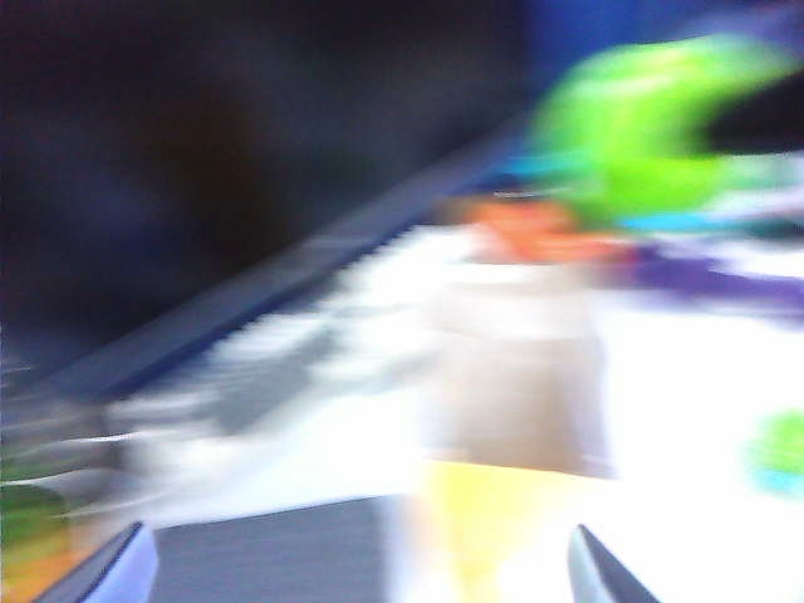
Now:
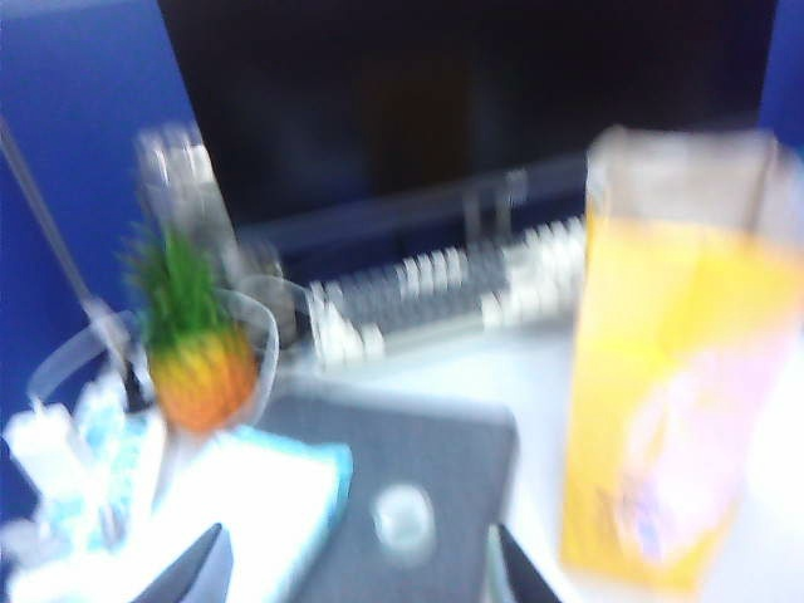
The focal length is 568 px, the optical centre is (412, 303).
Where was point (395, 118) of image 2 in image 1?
[182, 236]
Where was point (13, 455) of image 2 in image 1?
out of view
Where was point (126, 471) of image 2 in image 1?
out of view
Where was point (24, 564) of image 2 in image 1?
out of view
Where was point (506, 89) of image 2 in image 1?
[298, 171]
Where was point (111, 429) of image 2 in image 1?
out of view
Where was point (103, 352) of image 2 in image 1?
out of view
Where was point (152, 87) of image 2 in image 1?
out of view
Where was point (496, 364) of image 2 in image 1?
[370, 436]
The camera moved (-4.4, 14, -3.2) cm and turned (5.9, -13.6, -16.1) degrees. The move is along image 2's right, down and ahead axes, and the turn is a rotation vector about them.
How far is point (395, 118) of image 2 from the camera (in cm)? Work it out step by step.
In image 1: (182, 236)
Lens distortion: small
Corrected for the turn = (182, 236) rotated by (-5.9, 13.6, 16.1) degrees = (345, 258)
Shift in y = 258 - 118 = 140 px
Pixels from centre = 258 - 303 = -45 px
Depth = (focal length * move down - pixels from centre * move ahead) / shift = (568 * 14 - (-45) * (-3.2)) / 140 = (7952 - 144) / 140 = 7808 / 140 = 55.8 cm
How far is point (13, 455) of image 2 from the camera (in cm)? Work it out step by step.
In image 1: out of view, so can't triangulate
Estimated depth ≈ 48.6 cm
